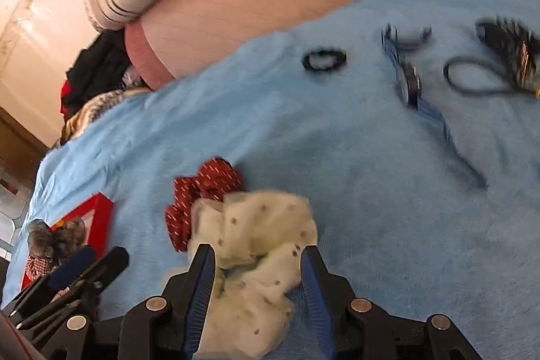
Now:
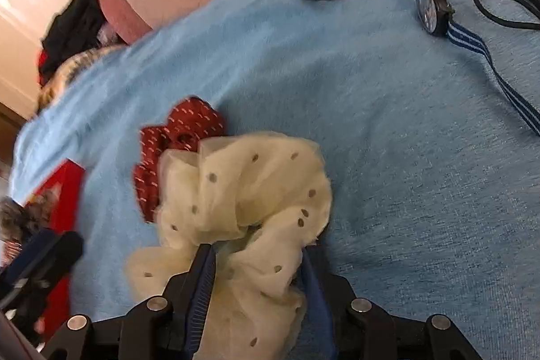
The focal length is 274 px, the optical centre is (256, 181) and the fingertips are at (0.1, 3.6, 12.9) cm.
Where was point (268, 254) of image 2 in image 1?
[270, 273]
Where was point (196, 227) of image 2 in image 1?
[220, 254]
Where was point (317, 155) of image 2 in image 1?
[308, 207]
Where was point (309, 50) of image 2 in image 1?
[309, 120]
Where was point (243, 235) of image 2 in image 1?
[254, 261]
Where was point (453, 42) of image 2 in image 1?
[421, 113]
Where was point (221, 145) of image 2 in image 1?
[240, 198]
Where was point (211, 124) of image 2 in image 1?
[232, 181]
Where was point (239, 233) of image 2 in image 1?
[251, 259]
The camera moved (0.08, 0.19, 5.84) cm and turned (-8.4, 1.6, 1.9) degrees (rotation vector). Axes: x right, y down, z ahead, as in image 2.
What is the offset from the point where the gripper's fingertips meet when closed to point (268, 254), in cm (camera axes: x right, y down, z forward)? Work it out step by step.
In image 1: (270, 273)
Lens distortion: too large to triangulate
Depth ≈ 10.8 cm
Right of the camera = (x - centre x) · depth / focal length = (268 - 256) · 10.8 / 274 = 0.5 cm
Down from the camera = (y - centre y) · depth / focal length = (254 - 181) · 10.8 / 274 = 2.9 cm
Offset = (right, down, depth) - fingertips = (0.5, 2.9, 10.8) - (0.1, 3.6, 12.9) = (0.4, -0.7, -2.1) cm
Between the fingers? maybe
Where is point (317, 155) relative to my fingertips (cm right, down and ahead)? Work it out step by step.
In image 1: (308, 207)
Lens distortion: small
With the camera's turn undone = (308, 207) rotated by (8.4, -1.6, -1.9) degrees = (300, 165)
Parallax in x = 300 - 317 = -17 px
Pixels from centre = 300 - 256 = 44 px
Depth = (focal length · move right - pixels from centre · move ahead) / parallax = (274 · 0.08 - 44 · 5.84) / (-17) = (21.92 - 256.96) / (-17) = -235.04 / (-17) = 13.8 cm
Right of the camera = (x - centre x) · depth / focal length = (317 - 256) · 13.8 / 274 = 3.1 cm
Down from the camera = (y - centre y) · depth / focal length = (155 - 181) · 13.8 / 274 = -1.3 cm
Offset = (right, down, depth) - fingertips = (3.1, -1.3, 13.8) - (0.1, 3.6, 12.9) = (3.0, -4.9, 0.9) cm
Between the fingers? no
